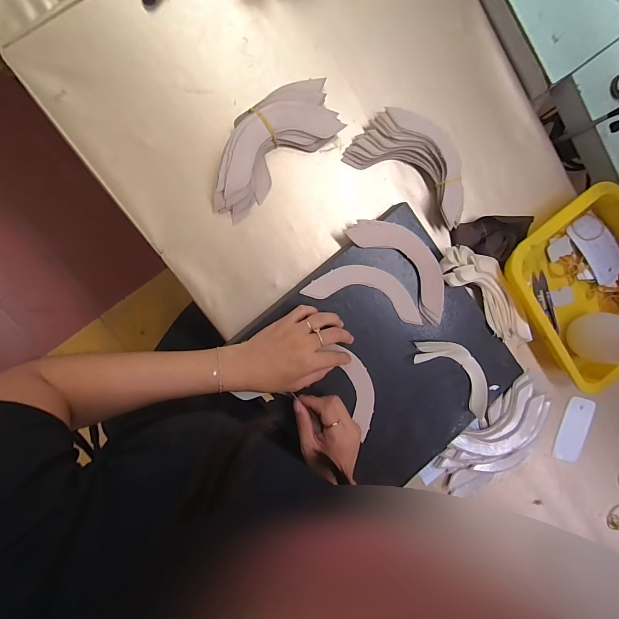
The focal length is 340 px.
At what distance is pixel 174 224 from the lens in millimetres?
412

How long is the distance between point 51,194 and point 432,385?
48.72 inches

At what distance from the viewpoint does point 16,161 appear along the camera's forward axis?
1025 millimetres

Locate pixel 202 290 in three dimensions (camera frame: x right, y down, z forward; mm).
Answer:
(-135, -24, 432)

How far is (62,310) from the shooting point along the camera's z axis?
1.134 m

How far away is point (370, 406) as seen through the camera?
1.501 ft

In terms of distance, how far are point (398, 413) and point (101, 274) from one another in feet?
3.739

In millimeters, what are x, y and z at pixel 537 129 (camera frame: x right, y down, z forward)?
(308, -243, 464)

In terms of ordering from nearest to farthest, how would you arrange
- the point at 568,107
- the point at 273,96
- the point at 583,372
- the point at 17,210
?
the point at 273,96 < the point at 568,107 < the point at 583,372 < the point at 17,210

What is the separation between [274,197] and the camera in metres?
0.432

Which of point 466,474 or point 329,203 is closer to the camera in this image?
point 329,203

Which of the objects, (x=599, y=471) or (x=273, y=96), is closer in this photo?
(x=273, y=96)

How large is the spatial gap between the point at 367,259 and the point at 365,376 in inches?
6.02

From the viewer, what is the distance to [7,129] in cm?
99.2

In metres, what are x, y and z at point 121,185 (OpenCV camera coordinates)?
(-0.217, -0.143, 0.397)

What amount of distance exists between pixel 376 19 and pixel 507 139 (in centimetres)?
22.7

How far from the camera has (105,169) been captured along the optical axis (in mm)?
393

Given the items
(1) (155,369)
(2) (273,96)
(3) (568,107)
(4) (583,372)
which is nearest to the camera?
(1) (155,369)

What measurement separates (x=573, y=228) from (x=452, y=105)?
0.255 meters

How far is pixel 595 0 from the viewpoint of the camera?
441 millimetres

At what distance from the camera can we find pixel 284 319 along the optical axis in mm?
410

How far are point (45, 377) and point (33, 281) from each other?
1.015 metres

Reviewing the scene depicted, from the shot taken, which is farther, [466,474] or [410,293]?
[466,474]
